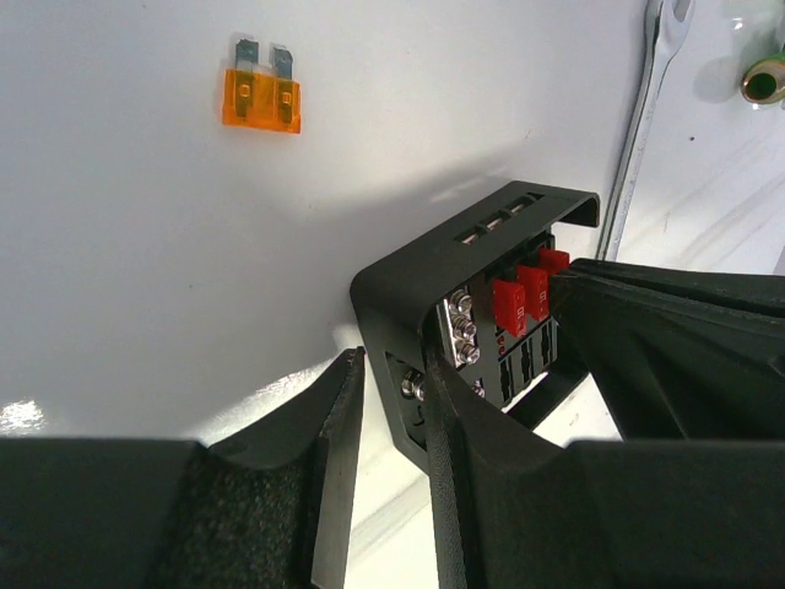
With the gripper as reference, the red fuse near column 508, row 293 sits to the right.
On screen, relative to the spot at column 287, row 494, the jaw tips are higher.
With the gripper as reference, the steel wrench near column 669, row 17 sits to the right.
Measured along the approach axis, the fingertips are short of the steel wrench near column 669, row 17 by 0.15 m.
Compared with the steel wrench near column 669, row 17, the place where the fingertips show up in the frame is lower.
